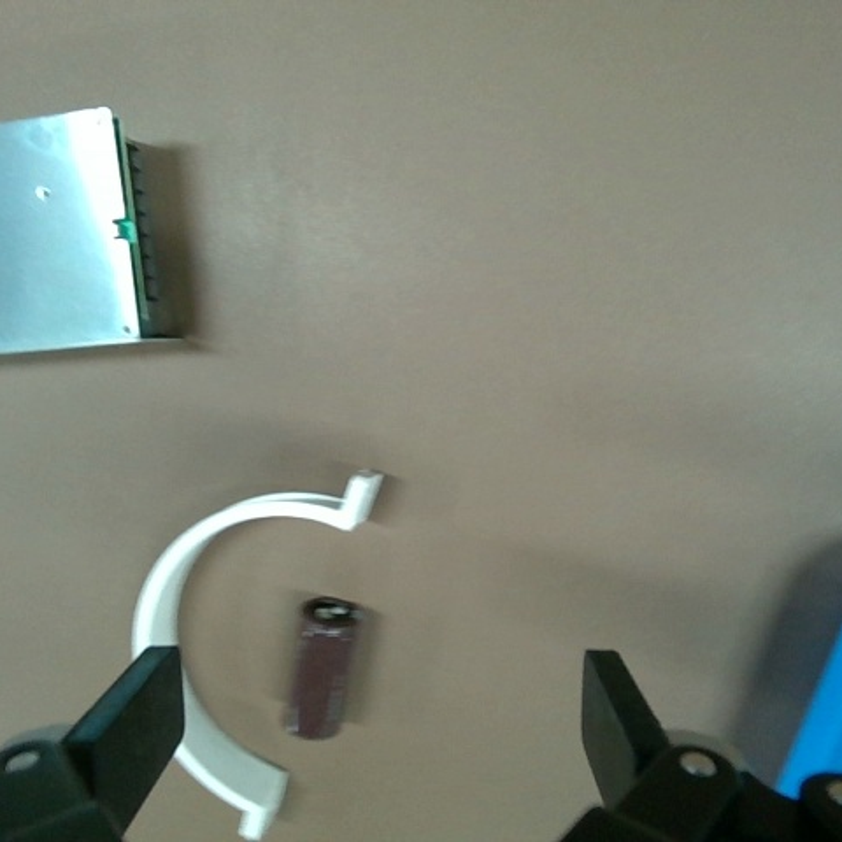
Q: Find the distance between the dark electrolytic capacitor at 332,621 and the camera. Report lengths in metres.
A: Maybe 0.318 m.
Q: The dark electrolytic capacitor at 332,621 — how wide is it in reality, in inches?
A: I'd say 0.9 in.
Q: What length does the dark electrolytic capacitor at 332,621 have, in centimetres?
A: I make the dark electrolytic capacitor at 332,621 about 6.5 cm.
